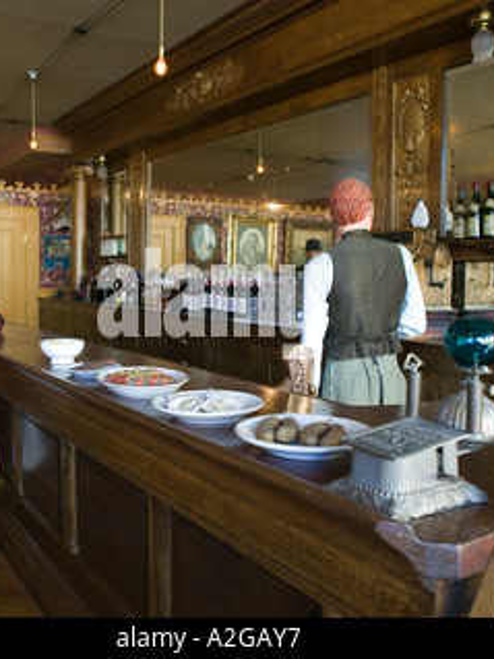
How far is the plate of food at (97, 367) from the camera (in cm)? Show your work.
Edges: (69, 370), (119, 366)
True size ≈ 19.4 cm
Size in the image = √((119 − 69)² + (370 − 366)²) = 50 px
Focal length ≈ 640 px
Distance = focal length × true size ÷ size in the image = 640 × 19.4 ÷ 50 = 248.3 cm
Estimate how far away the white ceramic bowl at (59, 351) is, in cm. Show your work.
Edges: (39, 347), (84, 347)
True size ≈ 18.9 cm
Size in the image = 84 − 39 = 45 px
Distance = focal length × true size ÷ size in the image = 640 × 18.9 ÷ 45 = 268.8 cm
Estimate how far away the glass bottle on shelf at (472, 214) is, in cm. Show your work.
Edges: (473, 184), (472, 238)
True size ≈ 33.9 cm
Size in the image = √((473 − 472)² + (238 − 184)²) = 54 px
Distance = focal length × true size ÷ size in the image = 640 × 33.9 ÷ 54 = 401.8 cm
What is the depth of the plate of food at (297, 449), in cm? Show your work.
Edges: (236, 423), (368, 428)
True size ≈ 27.6 cm
Size in the image = √((368 − 236)² + (428 − 423)²) = 132 px
Distance = focal length × true size ÷ size in the image = 640 × 27.6 ÷ 132 = 133.8 cm
